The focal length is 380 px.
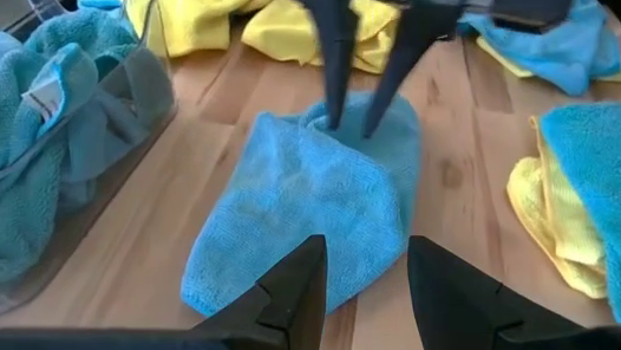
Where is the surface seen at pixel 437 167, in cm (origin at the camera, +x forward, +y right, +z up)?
(31.8, 10.8, 0.6)

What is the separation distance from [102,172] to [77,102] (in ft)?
0.244

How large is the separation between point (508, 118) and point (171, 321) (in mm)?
337

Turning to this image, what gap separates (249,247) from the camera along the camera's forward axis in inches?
9.28

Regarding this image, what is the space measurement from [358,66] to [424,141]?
0.414ft

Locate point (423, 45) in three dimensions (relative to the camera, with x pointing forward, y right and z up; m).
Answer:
(0.196, 0.059, 0.067)

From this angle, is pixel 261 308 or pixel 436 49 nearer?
pixel 261 308

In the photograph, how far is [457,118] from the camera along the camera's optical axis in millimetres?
362

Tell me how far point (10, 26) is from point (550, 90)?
60.0 centimetres

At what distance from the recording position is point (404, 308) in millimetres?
234

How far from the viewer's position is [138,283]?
25.2cm

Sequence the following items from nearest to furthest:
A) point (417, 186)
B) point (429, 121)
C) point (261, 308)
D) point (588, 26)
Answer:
point (261, 308), point (417, 186), point (429, 121), point (588, 26)

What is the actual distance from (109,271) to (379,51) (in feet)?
1.089

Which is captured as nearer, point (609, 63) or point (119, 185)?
point (119, 185)

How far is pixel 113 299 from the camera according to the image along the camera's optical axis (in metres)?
0.245

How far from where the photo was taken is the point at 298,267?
0.273 ft

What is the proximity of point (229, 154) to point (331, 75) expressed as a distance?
144mm

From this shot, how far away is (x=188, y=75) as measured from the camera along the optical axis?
1.370 ft

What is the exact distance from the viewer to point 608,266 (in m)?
0.222

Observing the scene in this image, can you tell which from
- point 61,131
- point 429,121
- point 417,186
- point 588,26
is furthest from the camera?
point 588,26

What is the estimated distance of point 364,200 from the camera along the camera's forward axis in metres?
0.249

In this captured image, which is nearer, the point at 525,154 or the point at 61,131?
the point at 61,131

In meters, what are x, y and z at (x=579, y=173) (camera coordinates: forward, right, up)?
(0.250, 0.186, 0.001)
